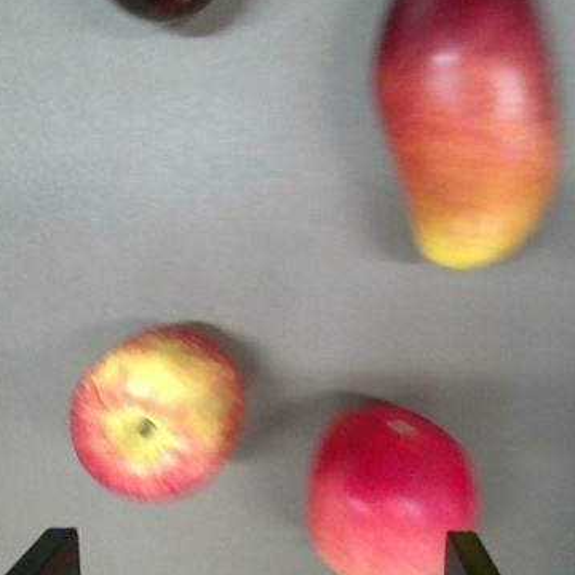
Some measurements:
1. Is the gripper currently to the right of the small round red-and-yellow apple near x=157, y=412, so that it must move left?
yes
2. Along the approach direction, how far is the small round red-and-yellow apple near x=157, y=412 past the fingertips?
about 0.088 meters
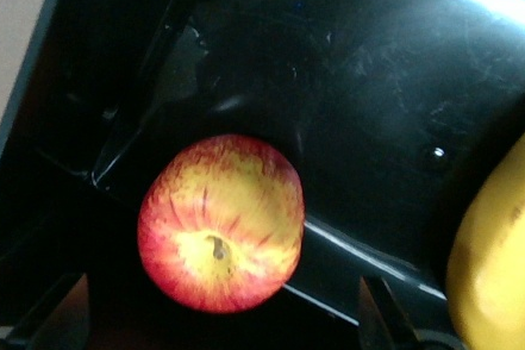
3. Is the gripper currently to the right of the shallow glossy black plastic tray near x=72, y=111, so that it must move left?
yes
4. Along the approach direction, how far is the shallow glossy black plastic tray near x=72, y=111 past the fingertips?
about 0.022 meters
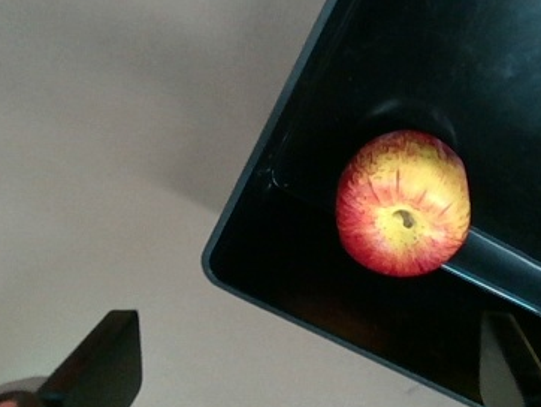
5. Is the gripper currently to the right of the apple near x=402, y=205, so that it must move left?
no
6. Along the approach direction, how far is the apple near x=402, y=205 past the fingertips?
about 0.124 meters
